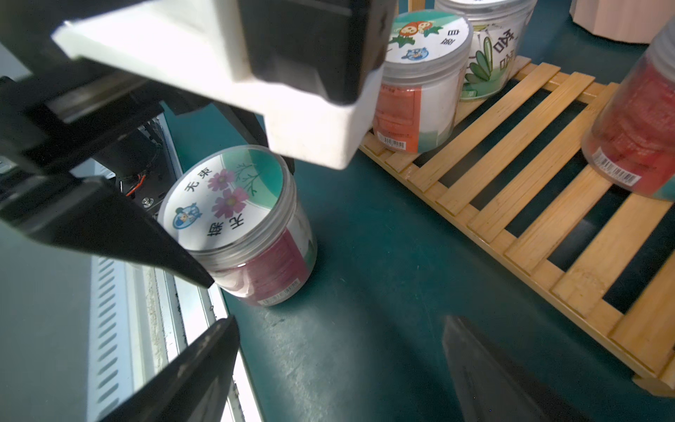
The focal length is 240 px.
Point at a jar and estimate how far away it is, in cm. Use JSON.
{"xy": [233, 216], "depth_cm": 15.1}
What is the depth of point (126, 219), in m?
0.100
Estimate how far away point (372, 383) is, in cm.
16.6
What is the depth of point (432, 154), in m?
0.246
